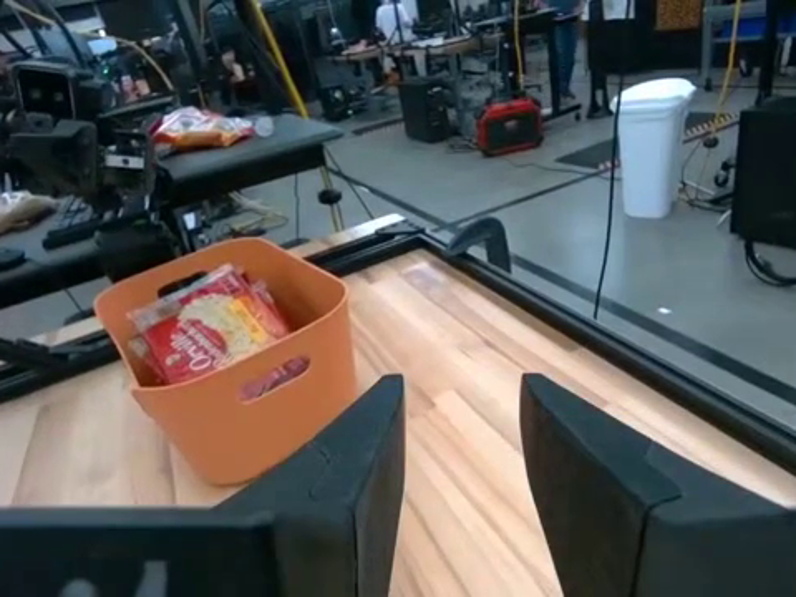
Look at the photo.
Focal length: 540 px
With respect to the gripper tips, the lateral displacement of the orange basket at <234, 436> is 15 cm left.
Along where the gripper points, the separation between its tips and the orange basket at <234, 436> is 26 cm.
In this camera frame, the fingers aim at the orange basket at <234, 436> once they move down.
